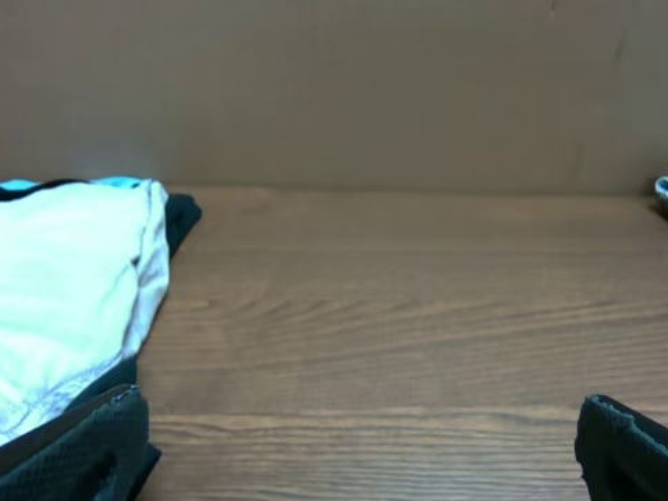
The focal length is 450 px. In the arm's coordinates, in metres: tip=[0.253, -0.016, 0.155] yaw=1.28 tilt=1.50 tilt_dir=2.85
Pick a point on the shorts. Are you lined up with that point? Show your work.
Shorts: at (17, 306)
Spot straight below the gripper: below the picture
Error right in the picture ≈ -0.224 m
Error up in the picture ≈ 0.172 m
Picture right, in the arm's axes = (cos(yaw), sin(yaw)) = (cos(1.28), sin(1.28)) = (0.287, 0.958)
Picture up, in the arm's axes = (-sin(yaw), cos(yaw)) = (-0.958, 0.287)
Move = error right · picture right + error up · picture up = -0.224 · (0.287, 0.958) + 0.172 · (-0.958, 0.287) = (-0.229, -0.165) m
Goal = tip + move = (0.253, -0.016) + (-0.229, -0.165) = (0.024, -0.181) m
Length of the move = √((-0.229)² + (-0.165)²) = 0.282 m
Lined up (within 0.02 m)? 0.282 ≥ 0.02, so no
